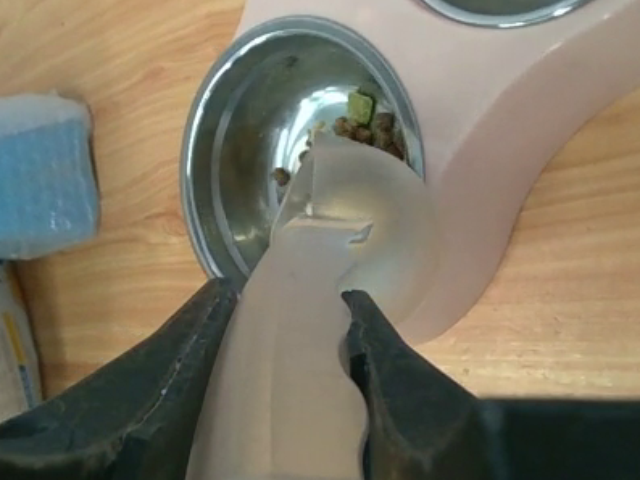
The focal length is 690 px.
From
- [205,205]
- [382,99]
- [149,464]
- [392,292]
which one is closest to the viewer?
[149,464]

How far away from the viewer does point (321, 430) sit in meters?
0.099

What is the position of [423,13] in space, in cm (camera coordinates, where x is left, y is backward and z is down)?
(-3.7, -24.4, -8.1)

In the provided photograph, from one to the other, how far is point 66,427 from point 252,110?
10.25 inches

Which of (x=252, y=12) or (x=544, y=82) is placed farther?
(x=252, y=12)

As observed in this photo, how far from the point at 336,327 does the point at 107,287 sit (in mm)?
376

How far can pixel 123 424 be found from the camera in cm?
7.9

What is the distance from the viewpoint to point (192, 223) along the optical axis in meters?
0.329

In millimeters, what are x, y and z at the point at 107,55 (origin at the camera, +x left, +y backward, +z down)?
(140, -450, -122)

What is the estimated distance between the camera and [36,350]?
536mm

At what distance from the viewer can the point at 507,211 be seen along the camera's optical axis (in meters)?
0.274

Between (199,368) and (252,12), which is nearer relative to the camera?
(199,368)

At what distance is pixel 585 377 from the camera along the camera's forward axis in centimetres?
27.1

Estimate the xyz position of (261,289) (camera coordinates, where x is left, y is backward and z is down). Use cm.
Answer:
(1.2, -13.8, 1.0)

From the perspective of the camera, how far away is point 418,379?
3.65 inches

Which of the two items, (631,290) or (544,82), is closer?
(544,82)

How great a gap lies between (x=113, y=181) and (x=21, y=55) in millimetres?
150

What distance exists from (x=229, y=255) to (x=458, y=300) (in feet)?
0.356

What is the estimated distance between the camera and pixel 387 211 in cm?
18.3

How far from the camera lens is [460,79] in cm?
23.7

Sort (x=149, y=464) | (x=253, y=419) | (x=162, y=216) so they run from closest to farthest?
(x=149, y=464), (x=253, y=419), (x=162, y=216)
